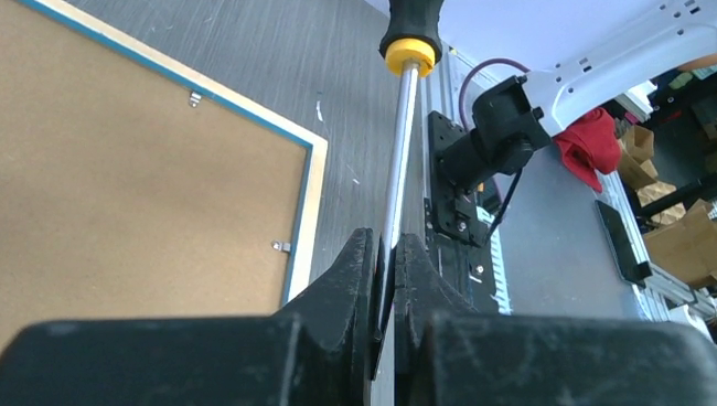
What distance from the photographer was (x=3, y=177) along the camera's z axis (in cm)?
30.3

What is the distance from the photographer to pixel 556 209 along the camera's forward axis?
763 millimetres

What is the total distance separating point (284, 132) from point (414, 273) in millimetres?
379

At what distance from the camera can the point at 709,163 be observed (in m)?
3.52

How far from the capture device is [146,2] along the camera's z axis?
1.484 feet

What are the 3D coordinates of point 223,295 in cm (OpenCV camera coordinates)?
(-9.7, 6.6, 35.3)

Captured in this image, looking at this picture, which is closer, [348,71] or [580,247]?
[348,71]

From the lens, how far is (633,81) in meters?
0.46

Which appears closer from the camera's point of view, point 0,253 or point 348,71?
point 0,253

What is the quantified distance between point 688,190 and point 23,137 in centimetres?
352.5

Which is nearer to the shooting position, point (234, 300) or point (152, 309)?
point (152, 309)

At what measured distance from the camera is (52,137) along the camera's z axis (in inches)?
13.12

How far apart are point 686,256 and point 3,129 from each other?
9.234 feet

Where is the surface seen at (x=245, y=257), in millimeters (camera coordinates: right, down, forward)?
(-87, 42, 378)

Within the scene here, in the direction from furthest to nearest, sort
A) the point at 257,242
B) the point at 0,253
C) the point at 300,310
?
the point at 257,242
the point at 0,253
the point at 300,310

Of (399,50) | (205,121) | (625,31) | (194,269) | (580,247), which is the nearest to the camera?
(399,50)

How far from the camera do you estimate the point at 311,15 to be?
612 millimetres

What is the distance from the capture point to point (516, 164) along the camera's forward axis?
0.53 meters

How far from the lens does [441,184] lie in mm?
581

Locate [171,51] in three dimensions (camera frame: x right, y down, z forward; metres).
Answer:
(-0.172, -0.140, 0.443)

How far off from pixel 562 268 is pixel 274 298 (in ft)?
1.55

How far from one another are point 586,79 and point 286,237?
13.37 inches

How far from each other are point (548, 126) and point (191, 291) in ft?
1.26
